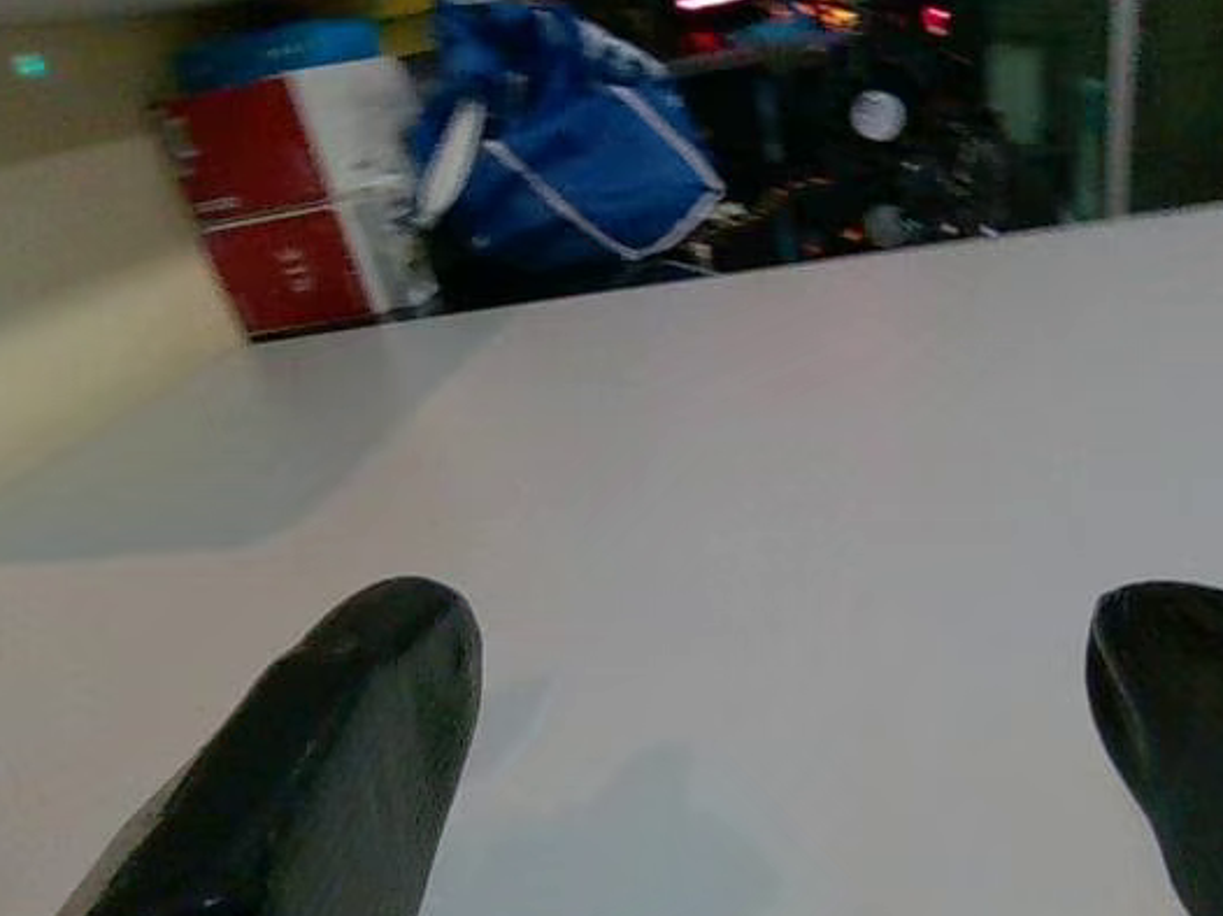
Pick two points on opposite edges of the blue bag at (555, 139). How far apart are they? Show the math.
Real size ≈ 27.7 cm
Edges: (415, 130), (700, 149)
Size in the image = √((700 - 415)² + (149 - 130)²) = 286 px
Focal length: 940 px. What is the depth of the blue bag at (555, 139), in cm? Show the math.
Distance = focal length × real size / size in the image = 940 × 27.7 / 286 = 91.0 cm
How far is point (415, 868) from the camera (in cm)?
8.5
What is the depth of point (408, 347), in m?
0.799
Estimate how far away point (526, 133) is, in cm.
89.2
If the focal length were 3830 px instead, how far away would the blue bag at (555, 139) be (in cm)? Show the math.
Distance = focal length × real size / size in the image = 3830 × 27.7 / 286 = 370.9 cm
